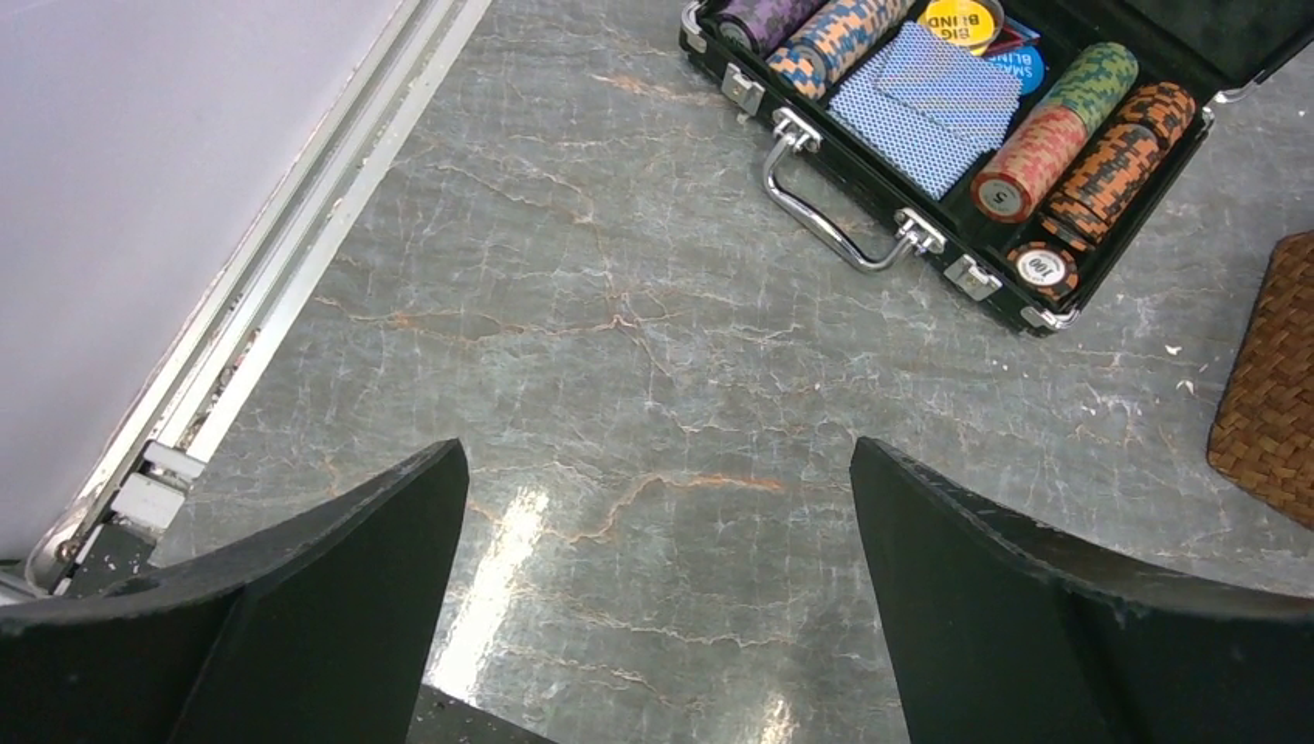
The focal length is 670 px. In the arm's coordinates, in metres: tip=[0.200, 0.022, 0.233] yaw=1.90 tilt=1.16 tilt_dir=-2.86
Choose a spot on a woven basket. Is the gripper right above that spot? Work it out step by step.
Woven basket: at (1262, 453)
Going straight down, the gripper lands at: (622, 523)
Offset right in the image ≈ 0.362 m
Offset up in the image ≈ 0.036 m
Image right, in the arm's axes = (cos(yaw), sin(yaw)) = (cos(1.90), sin(1.90)) = (-0.323, 0.946)
Image up, in the arm's axes = (-sin(yaw), cos(yaw)) = (-0.946, -0.323)
Move = offset right × image right + offset up × image up = 0.362 × (-0.323, 0.946) + 0.036 × (-0.946, -0.323) = (-0.151, 0.331) m
Target = tip + move = (0.200, 0.022) + (-0.151, 0.331) = (0.049, 0.353) m
Length of the move = √((-0.151)² + 0.331²) = 0.364 m
Lined up (within 0.02 m)? 0.364 ≥ 0.02, so no
